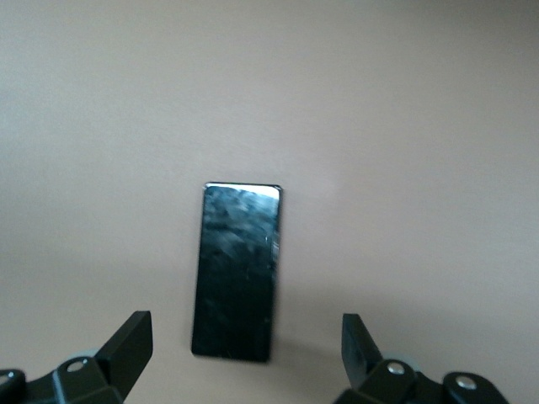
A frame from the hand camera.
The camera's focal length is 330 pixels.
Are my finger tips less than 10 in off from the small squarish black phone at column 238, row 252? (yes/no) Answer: Yes
